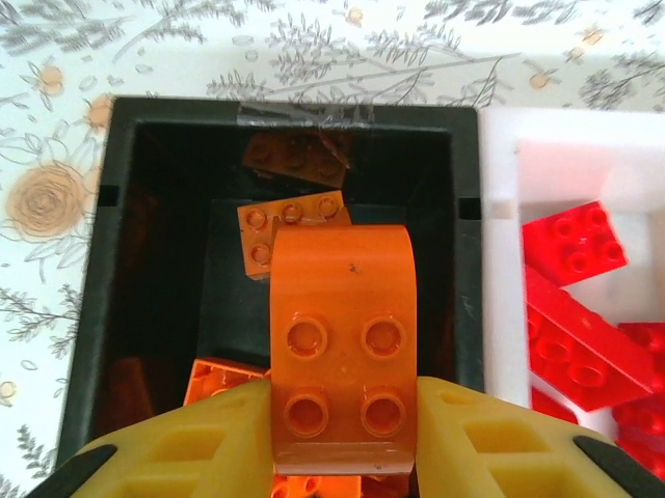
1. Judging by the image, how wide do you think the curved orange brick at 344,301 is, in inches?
About 1.2 in.
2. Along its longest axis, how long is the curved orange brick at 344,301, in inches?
I make the curved orange brick at 344,301 about 2.1 in.
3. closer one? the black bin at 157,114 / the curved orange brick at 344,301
The curved orange brick, I think.
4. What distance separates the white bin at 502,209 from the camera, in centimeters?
Roughly 12.4 cm from the viewpoint.
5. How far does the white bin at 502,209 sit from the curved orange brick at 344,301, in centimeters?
My estimate is 6.7 cm.
